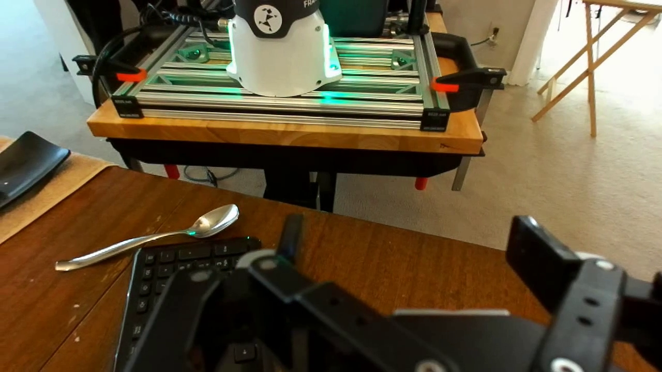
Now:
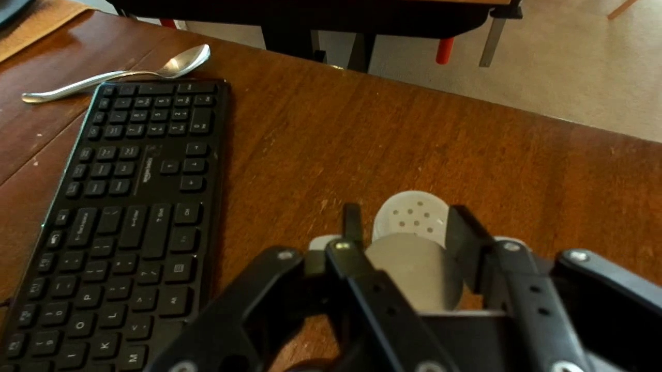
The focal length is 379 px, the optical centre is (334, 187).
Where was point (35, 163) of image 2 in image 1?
[76, 339]
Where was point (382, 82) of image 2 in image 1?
[392, 231]
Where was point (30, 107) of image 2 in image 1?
[63, 275]
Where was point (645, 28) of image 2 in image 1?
[563, 128]
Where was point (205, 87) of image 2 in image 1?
[239, 247]
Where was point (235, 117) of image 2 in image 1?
hidden
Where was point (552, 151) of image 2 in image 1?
hidden
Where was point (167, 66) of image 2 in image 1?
[197, 224]
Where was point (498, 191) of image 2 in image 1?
hidden
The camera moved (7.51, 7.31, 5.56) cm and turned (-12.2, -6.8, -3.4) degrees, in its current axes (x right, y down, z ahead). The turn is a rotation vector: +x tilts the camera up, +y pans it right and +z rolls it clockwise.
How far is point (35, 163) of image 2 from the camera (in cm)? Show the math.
In image 1: (76, 339)
Lens distortion: small
Corrected for the turn = (76, 339) rotated by (12.2, 6.8, 3.4) degrees = (143, 232)
Disparity in x = 143 - 35 = 108 px
Pixels from centre = 143 - 334 = -191 px
Depth = (focal length · move right - pixels from centre · move ahead) / disparity = (379 · 7.51 - (-191) · 5.56) / 108 = (2846.29 - (-1061.96)) / 108 = 3908.25 / 108 = 36.2 cm
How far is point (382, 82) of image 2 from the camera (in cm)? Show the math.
In image 1: (392, 231)
Lens distortion: small
Corrected for the turn = (392, 231) rotated by (12.2, 6.8, 3.4) degrees = (439, 155)
Disparity in y = 155 - 82 = 73 px
Pixels from centre = 155 - 187 = -32 px
Depth = (focal length · move down - pixels from centre · move ahead) / disparity = (379 · 7.31 - (-32) · 5.56) / 73 = (2770.49 - (-177.92)) / 73 = 2948.41 / 73 = 40.4 cm
